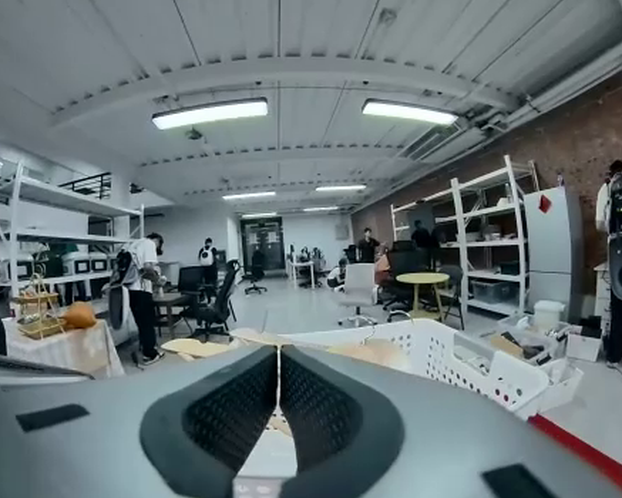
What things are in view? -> There are gripper jaws, white plastic baskets, shelves, chairs, tables, a fridge-like cabinet, ceiling lights and several people.
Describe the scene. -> This is a wide-angle view of a large indoor workspace with a white ceiling and long bright lights. White shelves stand on both sides, with chairs, tables and several people around the room. Dark gripper jaws fill the foreground, with a white perforated basket just beyond them.
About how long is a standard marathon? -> About 42.2 kilometres
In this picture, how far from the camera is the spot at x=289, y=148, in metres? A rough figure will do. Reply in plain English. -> Estimated at 3.6 m.
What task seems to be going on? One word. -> Sorting
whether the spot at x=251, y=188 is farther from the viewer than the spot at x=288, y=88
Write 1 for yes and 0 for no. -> 1
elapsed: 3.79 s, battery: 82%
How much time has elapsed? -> The elapsed time is 3.79 seconds.
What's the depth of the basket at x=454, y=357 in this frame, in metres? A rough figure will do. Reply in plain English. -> Roughly 0.3 m.
